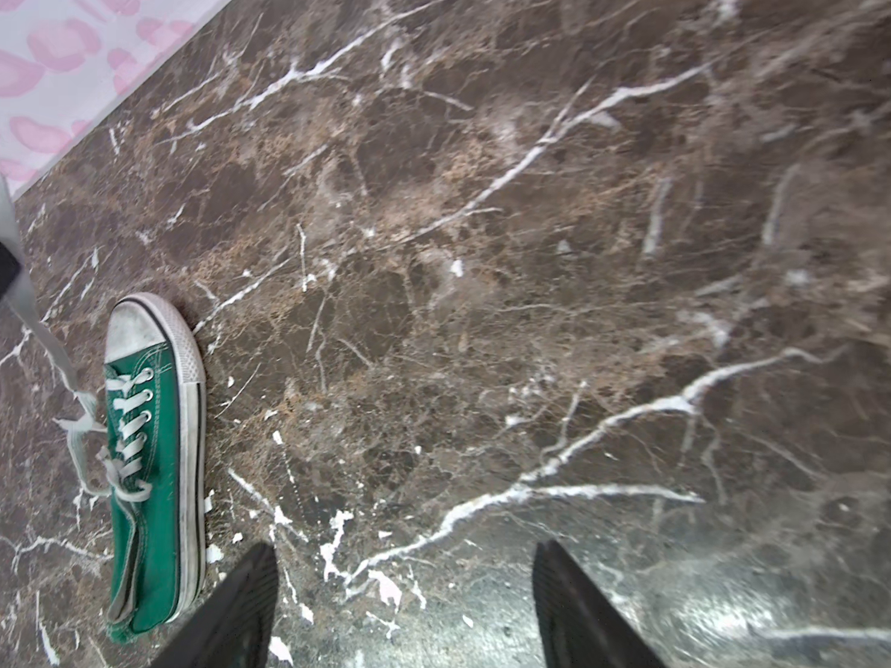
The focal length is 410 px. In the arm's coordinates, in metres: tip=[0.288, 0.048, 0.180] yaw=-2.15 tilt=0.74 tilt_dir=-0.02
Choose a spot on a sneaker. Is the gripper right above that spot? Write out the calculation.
Sneaker: at (154, 371)
Going straight down, the gripper lands at: (521, 458)
Gap right in the picture ≈ -0.296 m
Gap up in the picture ≈ 0.056 m
Picture right, in the arm's axes = (cos(yaw), sin(yaw)) = (cos(-2.15), sin(-2.15)) = (-0.547, -0.837)
Picture up, in the arm's axes = (-sin(yaw), cos(yaw)) = (0.837, -0.547)
Move = gap right · picture right + gap up · picture up = -0.296 · (-0.547, -0.837) + 0.056 · (0.837, -0.547) = (0.209, 0.217) m
New position = tip + move = (0.288, 0.048) + (0.209, 0.217) = (0.497, 0.265) m
Distance to move = √(0.209² + 0.217²) = 0.301 m
Lined up (within 0.02 m)? 0.301 ≥ 0.02, so no
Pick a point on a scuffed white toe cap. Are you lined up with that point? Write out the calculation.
Scuffed white toe cap: at (134, 331)
Going straight down, the gripper lands at: (521, 458)
Gap right in the picture ≈ -0.315 m
Gap up in the picture ≈ 0.089 m
Picture right, in the arm's axes = (cos(yaw), sin(yaw)) = (cos(-2.15), sin(-2.15)) = (-0.547, -0.837)
Picture up, in the arm's axes = (-sin(yaw), cos(yaw)) = (0.837, -0.547)
Move = gap right · picture right + gap up · picture up = -0.315 · (-0.547, -0.837) + 0.089 · (0.837, -0.547) = (0.247, 0.215) m
New position = tip + move = (0.288, 0.048) + (0.247, 0.215) = (0.535, 0.263) m
Distance to move = √(0.247² + 0.215²) = 0.327 m
Lined up (within 0.02 m)? 0.327 ≥ 0.02, so no
